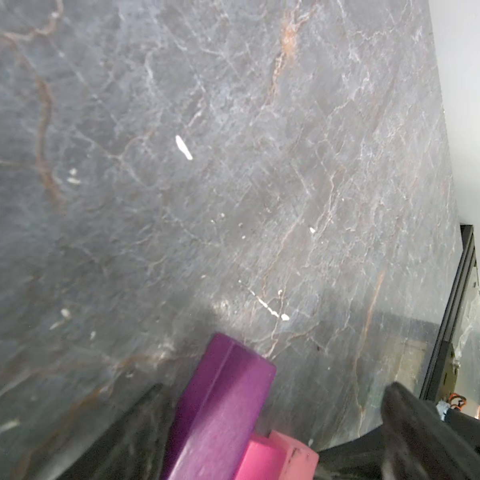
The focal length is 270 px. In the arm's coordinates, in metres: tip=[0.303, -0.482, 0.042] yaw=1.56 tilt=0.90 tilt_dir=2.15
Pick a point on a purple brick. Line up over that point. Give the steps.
Purple brick: pixel (223, 407)
Where the gripper would land: (251, 381)
Gap right in the image ≈ -0.012 m
Gap up in the image ≈ -0.005 m
Image right, in the arm's axes = (cos(yaw), sin(yaw)) = (cos(1.56), sin(1.56)) = (0.011, 1.000)
Image up, in the arm's axes = (-sin(yaw), cos(yaw)) = (-1.000, 0.011)
Move = gap right × image right + gap up × image up = -0.012 × (0.011, 1.000) + (-0.005) × (-1.000, 0.011) = (0.005, -0.012) m
New position = tip + move = (0.303, -0.482) + (0.005, -0.012) = (0.308, -0.494) m
Distance to move = √(0.005² + (-0.012)²) = 0.013 m
Lined up to begin with (within 0.02 m)? 0.013 < 0.02, so yes
